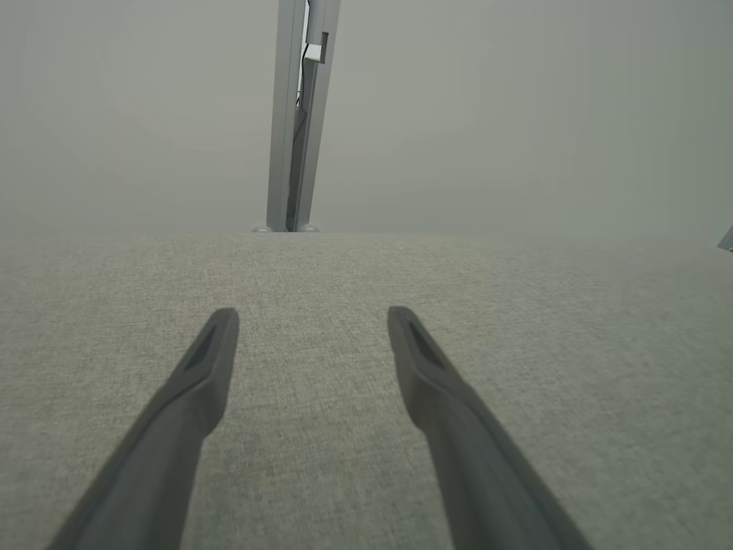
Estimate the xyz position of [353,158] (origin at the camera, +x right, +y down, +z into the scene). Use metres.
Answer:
(-0.019, -0.173, 0.562)

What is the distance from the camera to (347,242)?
11.38 inches

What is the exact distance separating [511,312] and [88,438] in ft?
0.682

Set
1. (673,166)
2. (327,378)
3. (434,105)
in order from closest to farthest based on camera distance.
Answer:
(327,378)
(434,105)
(673,166)

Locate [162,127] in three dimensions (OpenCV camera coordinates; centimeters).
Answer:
(-25.2, -18.5, 44.1)

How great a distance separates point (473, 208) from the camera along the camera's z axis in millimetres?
671

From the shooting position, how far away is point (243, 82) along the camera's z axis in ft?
1.478

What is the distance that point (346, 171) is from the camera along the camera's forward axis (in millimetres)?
569

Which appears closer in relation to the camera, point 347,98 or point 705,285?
point 705,285

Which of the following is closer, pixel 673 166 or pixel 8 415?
pixel 8 415

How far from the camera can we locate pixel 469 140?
60.1 cm

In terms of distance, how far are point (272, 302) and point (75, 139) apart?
416 millimetres

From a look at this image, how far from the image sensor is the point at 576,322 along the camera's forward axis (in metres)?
0.224

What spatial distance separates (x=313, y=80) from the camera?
48.8cm

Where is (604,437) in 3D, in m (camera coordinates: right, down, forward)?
(0.092, 0.063, 0.152)

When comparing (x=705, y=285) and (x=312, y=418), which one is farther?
(x=705, y=285)

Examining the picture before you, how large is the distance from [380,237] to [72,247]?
8.59 inches

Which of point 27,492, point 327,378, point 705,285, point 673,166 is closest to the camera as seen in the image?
point 27,492

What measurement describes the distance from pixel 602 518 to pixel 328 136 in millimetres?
511

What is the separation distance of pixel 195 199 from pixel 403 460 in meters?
0.484

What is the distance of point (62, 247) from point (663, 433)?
1.058ft

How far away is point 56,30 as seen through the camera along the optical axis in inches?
14.00

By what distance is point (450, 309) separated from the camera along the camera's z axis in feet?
0.698
